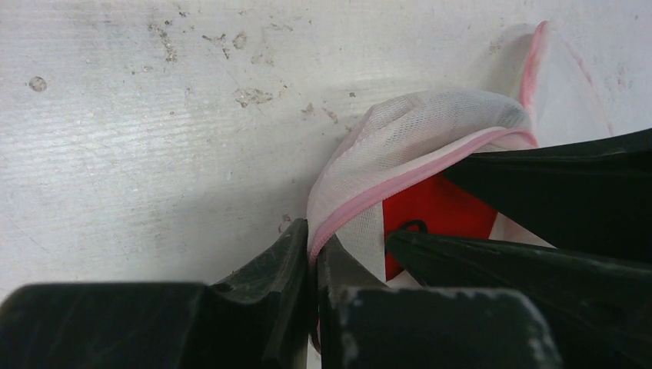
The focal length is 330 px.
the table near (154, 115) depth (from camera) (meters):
0.17
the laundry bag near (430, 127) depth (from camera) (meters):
0.14
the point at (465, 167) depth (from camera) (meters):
0.17
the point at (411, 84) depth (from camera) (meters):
0.24
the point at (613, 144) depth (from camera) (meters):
0.13
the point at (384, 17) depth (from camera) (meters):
0.23
